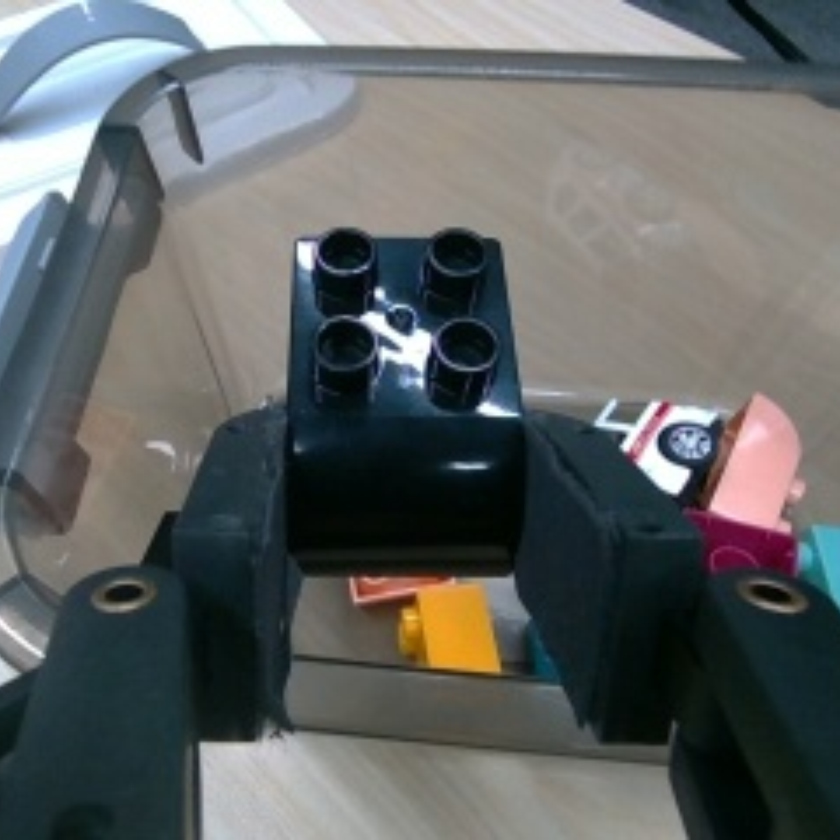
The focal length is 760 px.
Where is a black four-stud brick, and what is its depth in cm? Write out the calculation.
Position in the image: (404, 411)
Opposite edges: (288, 404), (519, 404)
Apparent span = 519 - 288 = 231 px
Physical span ≈ 3.2 cm
Distance from the camera = focal length · physical span / apparent span = 760 · 3.2 / 231 = 10.5 cm
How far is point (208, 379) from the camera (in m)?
0.250
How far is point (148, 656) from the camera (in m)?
0.061
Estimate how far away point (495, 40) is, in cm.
41.9
